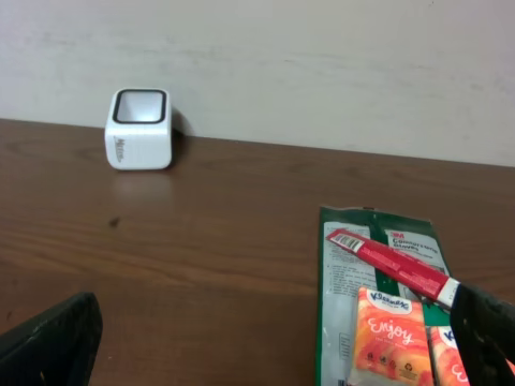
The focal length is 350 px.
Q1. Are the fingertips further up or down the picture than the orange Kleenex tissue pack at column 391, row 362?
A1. The fingertips are further up in the picture.

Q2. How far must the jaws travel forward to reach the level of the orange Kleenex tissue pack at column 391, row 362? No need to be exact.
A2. About 9 cm along the axis.

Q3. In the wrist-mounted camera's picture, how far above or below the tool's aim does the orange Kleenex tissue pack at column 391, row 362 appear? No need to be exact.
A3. Shift 12 cm down to line up.

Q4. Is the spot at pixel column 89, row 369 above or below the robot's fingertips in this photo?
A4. The spot at pixel column 89, row 369 appears below the robot's fingertips in the photo.

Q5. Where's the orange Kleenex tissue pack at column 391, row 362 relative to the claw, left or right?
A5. Easy: right.

